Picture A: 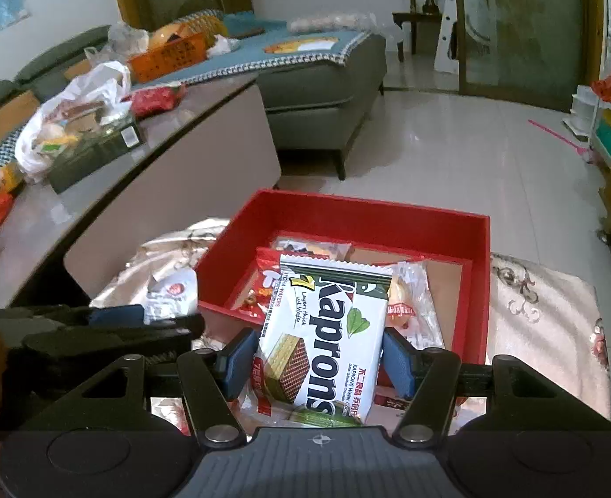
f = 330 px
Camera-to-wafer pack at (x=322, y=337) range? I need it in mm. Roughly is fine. ~135 mm
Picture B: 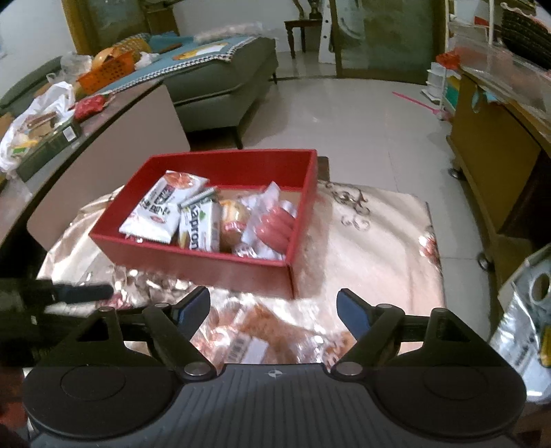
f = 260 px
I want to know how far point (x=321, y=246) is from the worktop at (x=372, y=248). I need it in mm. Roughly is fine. ~63 mm
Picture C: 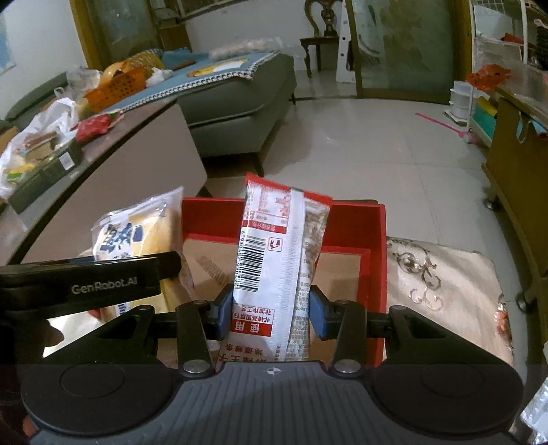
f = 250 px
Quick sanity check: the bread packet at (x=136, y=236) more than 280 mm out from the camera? no
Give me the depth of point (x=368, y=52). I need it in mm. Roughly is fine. ~1285 mm
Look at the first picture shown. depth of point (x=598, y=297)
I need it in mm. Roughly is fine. ~530 mm
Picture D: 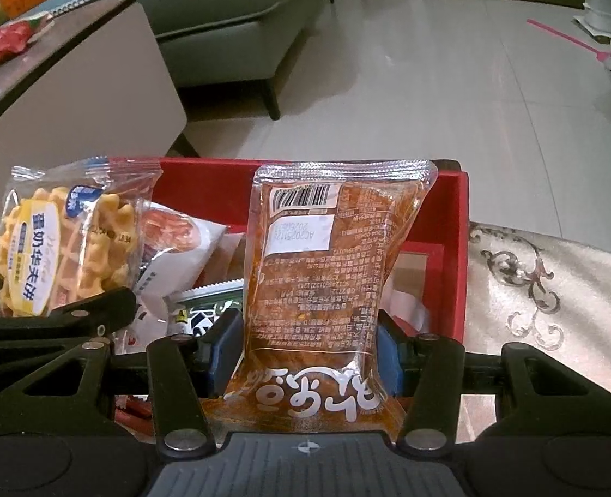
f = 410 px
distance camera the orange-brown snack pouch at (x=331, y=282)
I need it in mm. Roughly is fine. ~144 mm
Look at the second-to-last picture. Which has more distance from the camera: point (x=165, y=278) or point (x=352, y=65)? point (x=352, y=65)
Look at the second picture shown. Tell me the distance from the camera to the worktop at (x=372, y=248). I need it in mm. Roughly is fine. ~296 mm
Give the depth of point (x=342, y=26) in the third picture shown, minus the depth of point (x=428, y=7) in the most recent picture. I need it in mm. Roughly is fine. 203 mm
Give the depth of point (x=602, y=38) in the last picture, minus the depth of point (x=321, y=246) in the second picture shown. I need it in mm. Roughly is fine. 651 mm
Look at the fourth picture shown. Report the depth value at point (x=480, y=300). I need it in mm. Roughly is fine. ~252 mm
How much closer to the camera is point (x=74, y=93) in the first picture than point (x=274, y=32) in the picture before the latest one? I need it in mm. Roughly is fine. 1570 mm
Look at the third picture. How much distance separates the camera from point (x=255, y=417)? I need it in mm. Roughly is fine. ~40 mm
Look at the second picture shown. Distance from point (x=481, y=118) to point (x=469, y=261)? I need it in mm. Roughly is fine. ~370 mm
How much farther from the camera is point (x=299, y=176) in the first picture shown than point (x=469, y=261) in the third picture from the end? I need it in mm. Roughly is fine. 554 mm
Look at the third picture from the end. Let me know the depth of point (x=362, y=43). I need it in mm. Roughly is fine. ~1307 mm
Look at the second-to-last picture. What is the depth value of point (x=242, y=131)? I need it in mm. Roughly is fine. ~777 mm
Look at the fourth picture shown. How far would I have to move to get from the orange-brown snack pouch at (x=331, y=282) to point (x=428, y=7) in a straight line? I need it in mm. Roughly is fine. ~1494 mm
